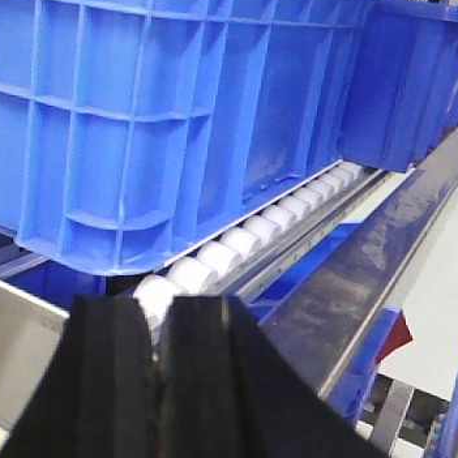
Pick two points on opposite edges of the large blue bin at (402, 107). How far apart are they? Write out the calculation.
Physical span ≈ 16.8 cm
Endpoints: (384, 168), (435, 5)
Span in pixels = √((435 − 384)² + (168 − 5)²) = 171 px
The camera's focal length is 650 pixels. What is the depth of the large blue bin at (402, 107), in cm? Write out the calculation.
Depth = focal length × physical span / span in pixels = 650 × 16.8 / 171 = 63.9 cm
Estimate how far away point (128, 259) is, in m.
0.339
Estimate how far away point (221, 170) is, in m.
0.407
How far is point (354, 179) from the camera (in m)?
0.672
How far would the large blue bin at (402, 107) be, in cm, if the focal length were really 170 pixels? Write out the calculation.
Depth = focal length × physical span / span in pixels = 170 × 16.8 / 171 = 16.7 cm
